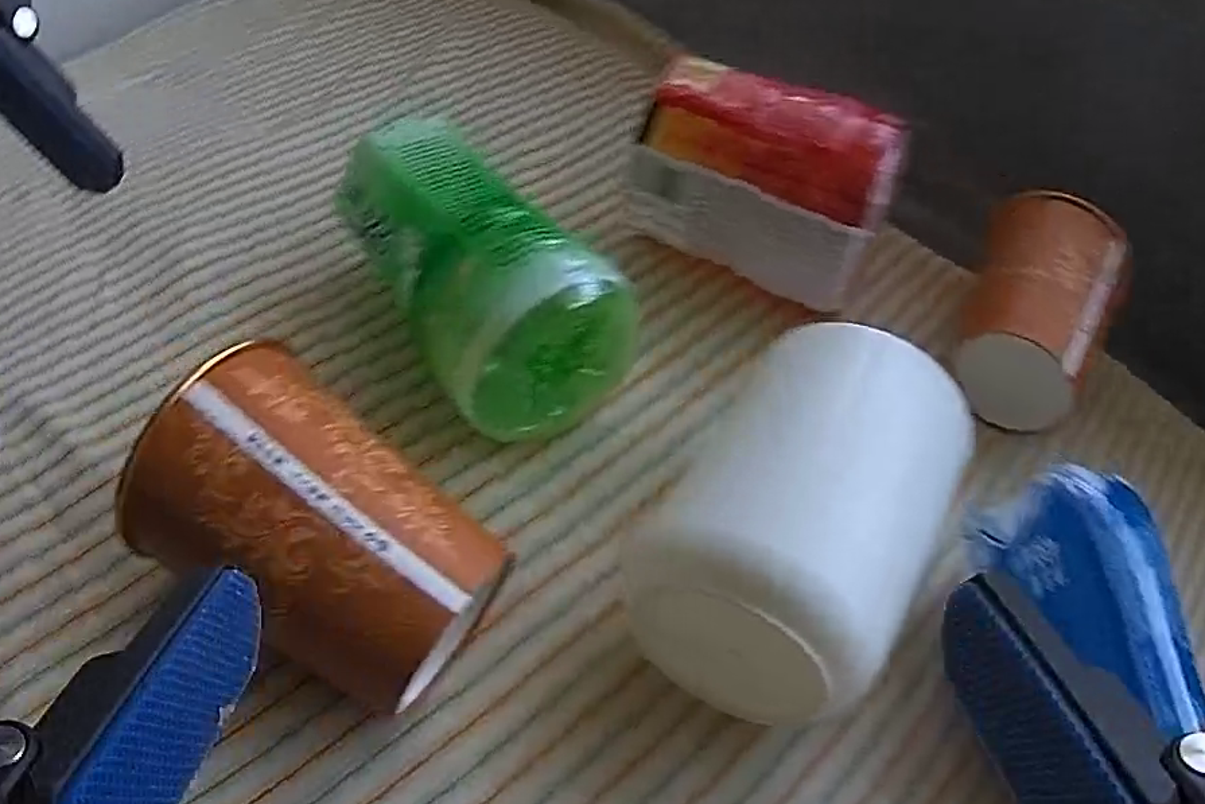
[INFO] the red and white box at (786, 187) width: 3.7 inches
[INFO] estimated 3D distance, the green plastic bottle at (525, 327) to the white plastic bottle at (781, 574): 3.9 inches
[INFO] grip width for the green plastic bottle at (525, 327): 2.2 inches
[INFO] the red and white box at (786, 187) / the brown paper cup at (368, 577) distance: 7.7 inches
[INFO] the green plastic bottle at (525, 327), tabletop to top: 2.3 inches
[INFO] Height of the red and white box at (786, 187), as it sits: 3.1 inches
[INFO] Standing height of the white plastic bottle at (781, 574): 2.6 inches
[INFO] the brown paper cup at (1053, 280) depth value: 11.1 inches
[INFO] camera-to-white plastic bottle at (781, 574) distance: 6.8 inches
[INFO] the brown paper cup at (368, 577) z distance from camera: 6.7 inches
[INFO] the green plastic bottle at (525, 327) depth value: 9.1 inches
